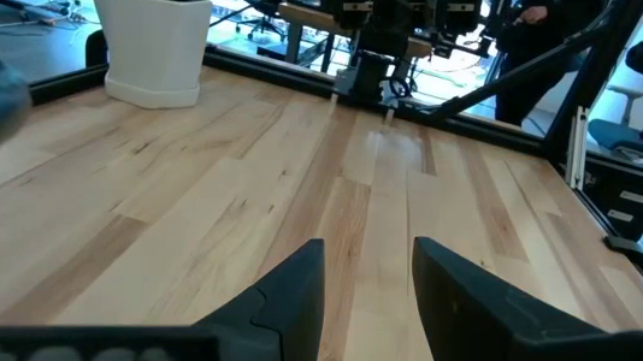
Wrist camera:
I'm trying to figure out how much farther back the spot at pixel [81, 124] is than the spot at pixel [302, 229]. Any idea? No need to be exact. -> It's 8 cm deeper.
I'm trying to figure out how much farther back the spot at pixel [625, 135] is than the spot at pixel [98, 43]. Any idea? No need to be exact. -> It's 199 cm deeper.
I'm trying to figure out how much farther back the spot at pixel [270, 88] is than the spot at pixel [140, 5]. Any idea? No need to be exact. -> It's 26 cm deeper.
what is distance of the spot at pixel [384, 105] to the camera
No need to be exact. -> The spot at pixel [384, 105] sits about 72 cm away.
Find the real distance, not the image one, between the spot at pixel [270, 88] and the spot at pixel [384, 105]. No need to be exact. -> About 21 cm, straight-line.
